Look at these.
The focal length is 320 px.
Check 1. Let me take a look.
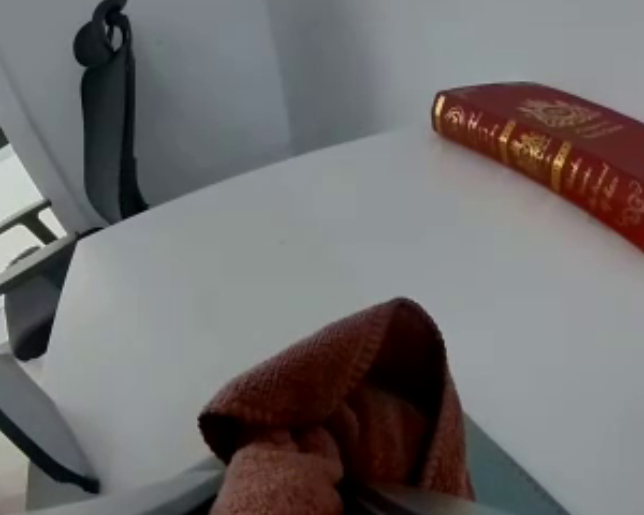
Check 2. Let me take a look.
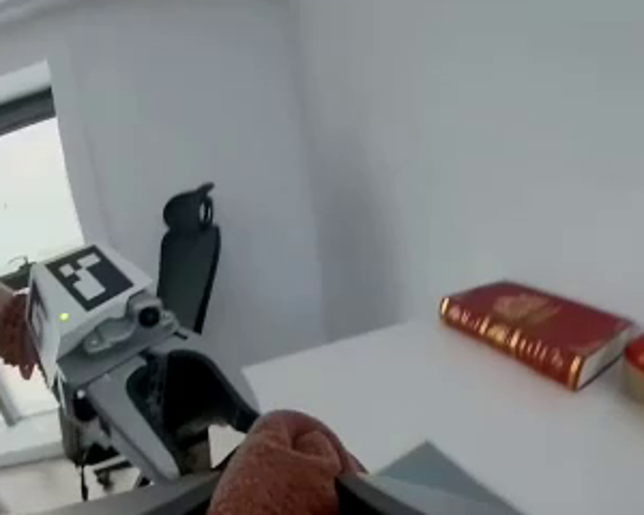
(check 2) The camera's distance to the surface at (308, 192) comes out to 152cm.
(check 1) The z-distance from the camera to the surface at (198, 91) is 112cm.
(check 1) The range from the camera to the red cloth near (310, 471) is 8cm.
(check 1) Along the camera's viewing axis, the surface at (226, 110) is 120cm out.
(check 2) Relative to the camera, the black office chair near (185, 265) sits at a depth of 108cm.
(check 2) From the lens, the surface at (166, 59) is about 121cm away.
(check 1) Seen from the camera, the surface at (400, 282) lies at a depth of 20cm.
